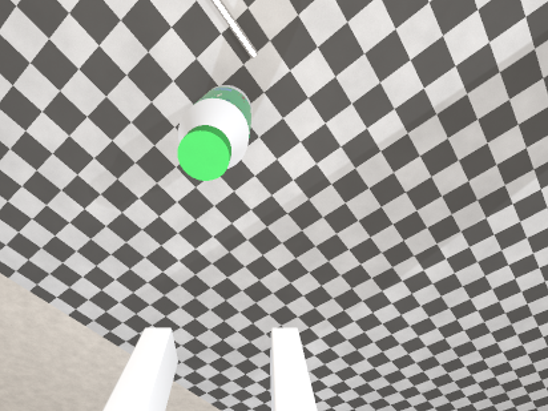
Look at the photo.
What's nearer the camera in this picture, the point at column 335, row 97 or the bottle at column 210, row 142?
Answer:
The bottle at column 210, row 142.
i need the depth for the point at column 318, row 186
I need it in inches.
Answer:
12.8 in.
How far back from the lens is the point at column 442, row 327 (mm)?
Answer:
438 mm.
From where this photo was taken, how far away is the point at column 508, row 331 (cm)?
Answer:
44.6 cm.
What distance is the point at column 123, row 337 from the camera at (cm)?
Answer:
42.9 cm.
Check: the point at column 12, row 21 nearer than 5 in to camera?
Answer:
No.
